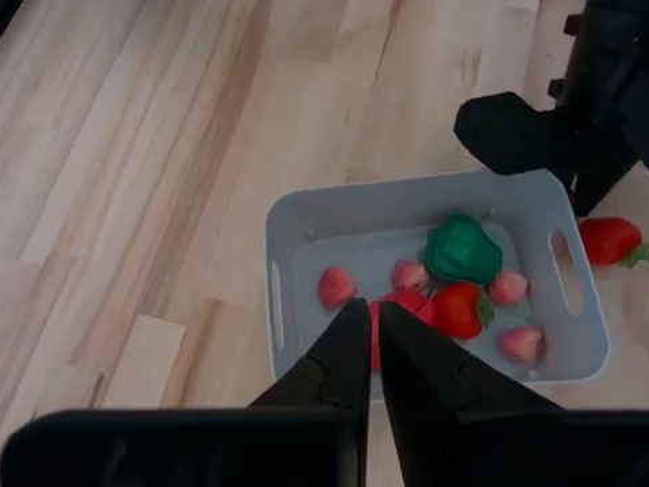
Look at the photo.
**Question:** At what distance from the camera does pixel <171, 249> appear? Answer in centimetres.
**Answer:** The depth is 36.6 centimetres.

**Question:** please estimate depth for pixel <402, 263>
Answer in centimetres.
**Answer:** Somewhere near 33.8 centimetres.

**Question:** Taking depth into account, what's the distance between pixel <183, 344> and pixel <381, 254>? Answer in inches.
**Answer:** Somewhere around 6.7 inches.

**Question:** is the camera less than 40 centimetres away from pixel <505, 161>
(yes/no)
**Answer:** yes

